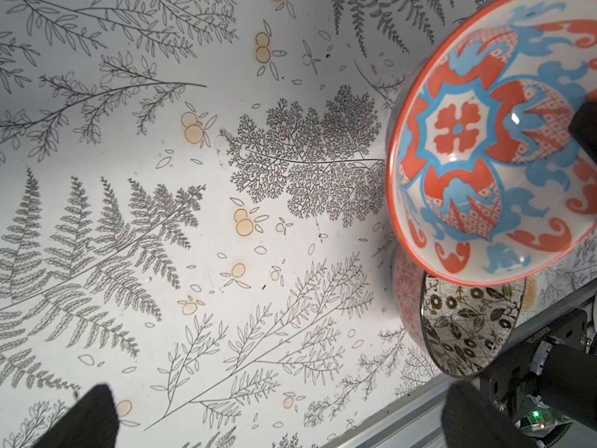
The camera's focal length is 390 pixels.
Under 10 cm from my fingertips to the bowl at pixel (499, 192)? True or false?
false
